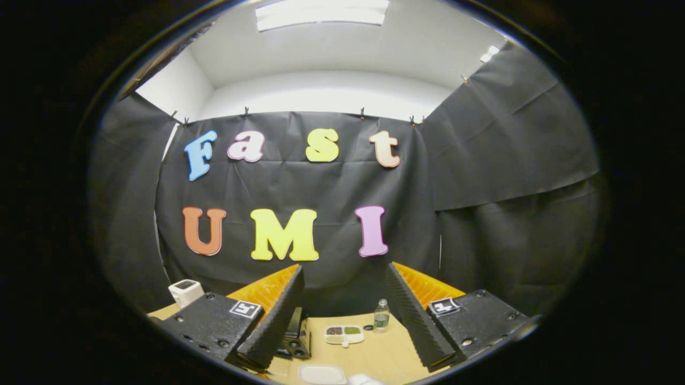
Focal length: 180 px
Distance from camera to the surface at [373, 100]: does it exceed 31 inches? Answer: yes
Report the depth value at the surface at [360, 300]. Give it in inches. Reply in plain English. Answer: Looks like 30.4 inches.
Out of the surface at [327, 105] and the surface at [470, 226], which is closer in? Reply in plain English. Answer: The surface at [470, 226] is in front.
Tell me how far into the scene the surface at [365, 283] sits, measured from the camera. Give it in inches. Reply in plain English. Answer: Around 31.8 inches.
